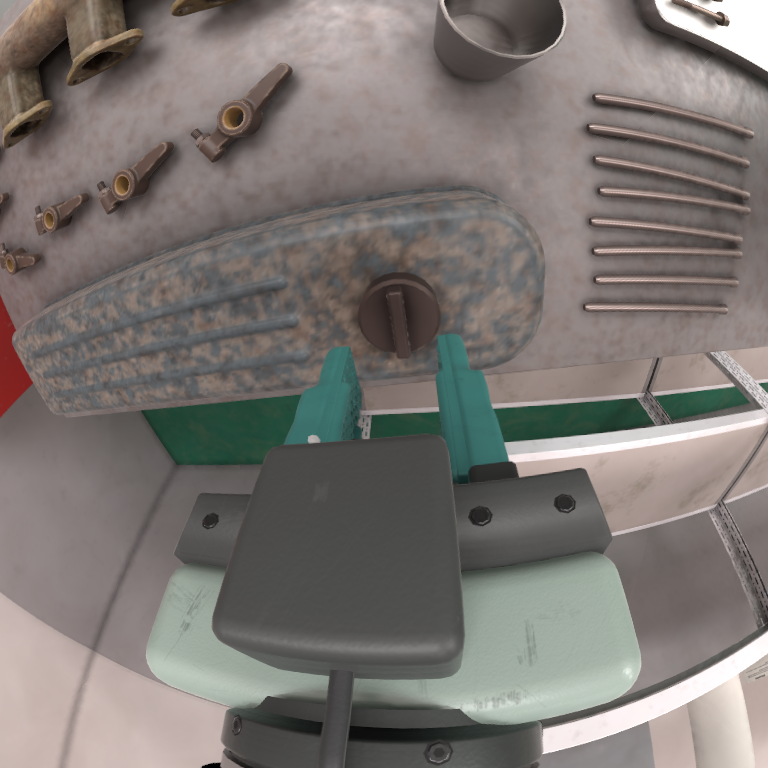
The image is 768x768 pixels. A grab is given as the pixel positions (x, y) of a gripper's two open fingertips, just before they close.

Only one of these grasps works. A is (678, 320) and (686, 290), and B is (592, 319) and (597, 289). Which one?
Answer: A

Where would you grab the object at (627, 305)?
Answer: [[660, 318], [666, 291]]

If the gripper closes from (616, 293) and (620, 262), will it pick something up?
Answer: No

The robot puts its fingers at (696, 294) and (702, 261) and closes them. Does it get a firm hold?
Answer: Yes

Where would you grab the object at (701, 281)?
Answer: [[671, 292], [676, 263]]

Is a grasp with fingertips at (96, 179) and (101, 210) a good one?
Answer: No

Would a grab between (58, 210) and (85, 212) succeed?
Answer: No

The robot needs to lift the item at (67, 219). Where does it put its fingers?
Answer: [[68, 189], [76, 232]]

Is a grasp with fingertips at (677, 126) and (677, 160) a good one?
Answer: Yes

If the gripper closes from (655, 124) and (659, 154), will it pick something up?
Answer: Yes

